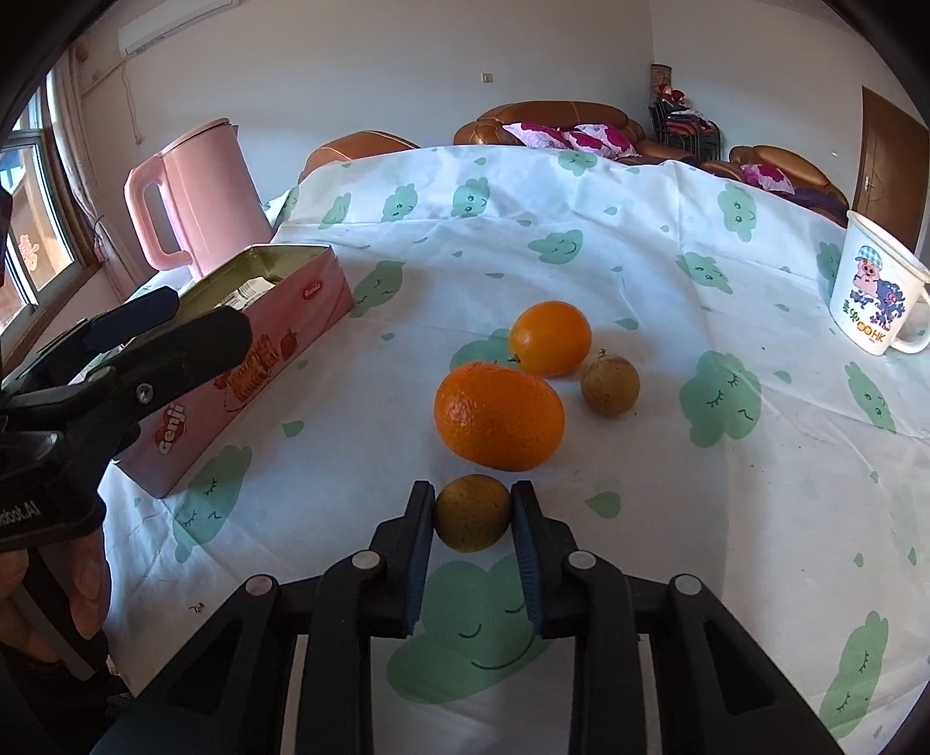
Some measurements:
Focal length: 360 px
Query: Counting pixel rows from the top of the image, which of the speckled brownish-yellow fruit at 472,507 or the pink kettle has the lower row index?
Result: The pink kettle.
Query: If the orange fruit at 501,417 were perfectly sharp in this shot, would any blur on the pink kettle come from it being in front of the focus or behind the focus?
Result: Behind the focus.
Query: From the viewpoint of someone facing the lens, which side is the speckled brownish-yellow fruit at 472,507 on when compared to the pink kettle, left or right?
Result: Left.
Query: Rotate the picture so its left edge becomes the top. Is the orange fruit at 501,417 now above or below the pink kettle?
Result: Below.
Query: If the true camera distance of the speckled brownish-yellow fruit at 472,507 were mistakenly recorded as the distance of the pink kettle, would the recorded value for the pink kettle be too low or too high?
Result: Too low.
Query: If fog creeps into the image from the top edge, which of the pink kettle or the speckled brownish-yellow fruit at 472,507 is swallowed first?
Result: The pink kettle.
